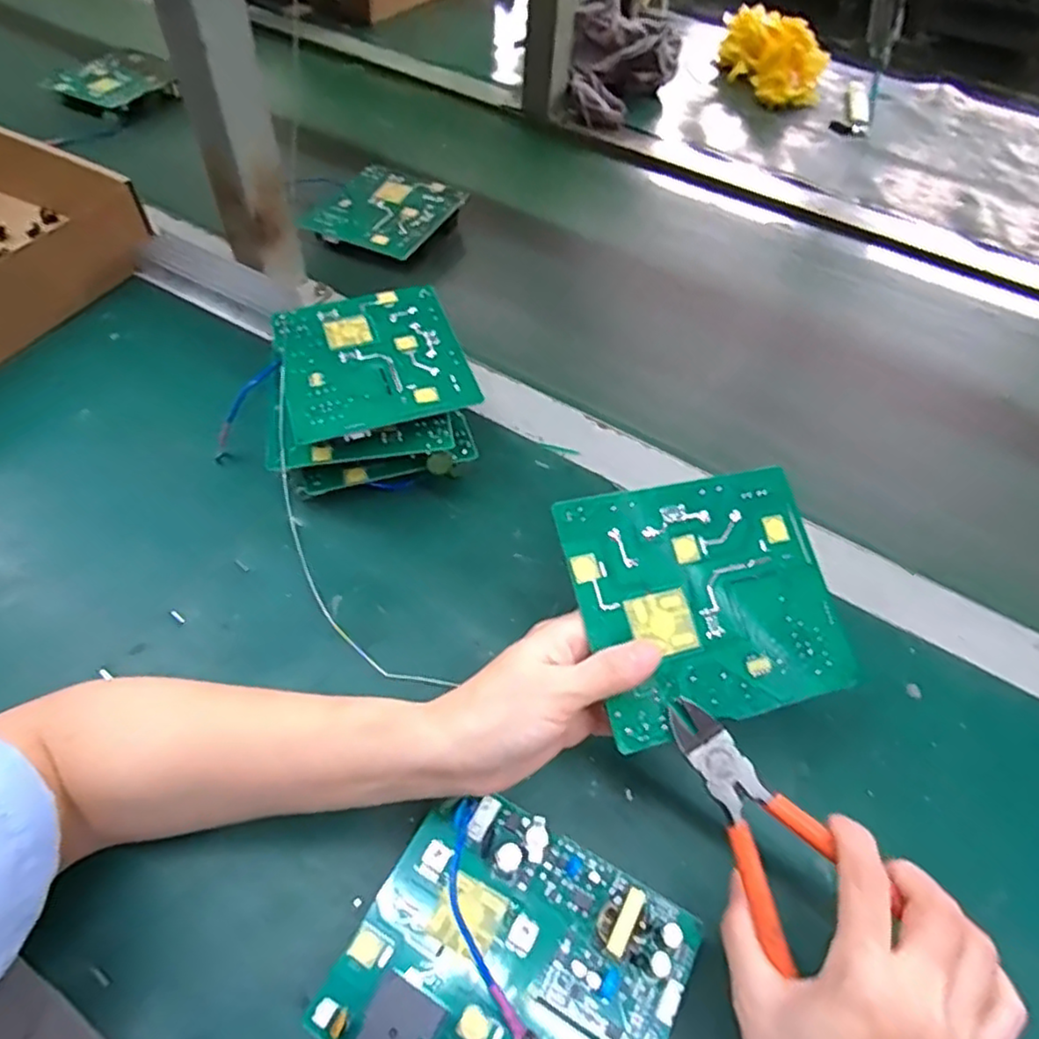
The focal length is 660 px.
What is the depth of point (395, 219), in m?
0.628
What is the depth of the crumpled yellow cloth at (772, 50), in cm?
87.9
